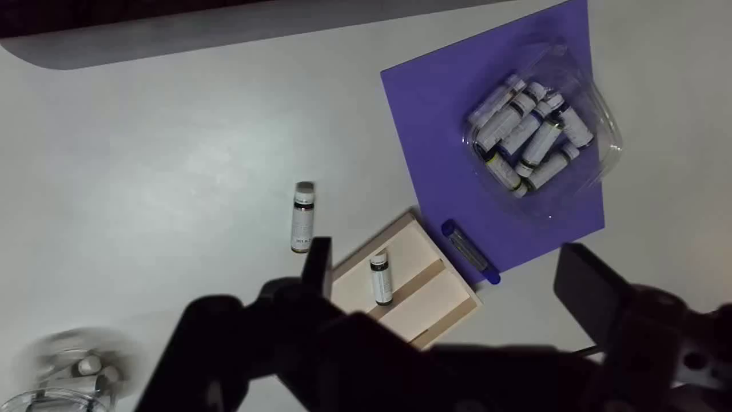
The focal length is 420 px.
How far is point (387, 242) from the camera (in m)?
0.534
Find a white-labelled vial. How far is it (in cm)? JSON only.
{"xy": [303, 209], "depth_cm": 50.0}
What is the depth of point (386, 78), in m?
0.478
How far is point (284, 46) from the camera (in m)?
0.442
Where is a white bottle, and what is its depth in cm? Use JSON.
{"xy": [501, 123], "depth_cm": 49.1}
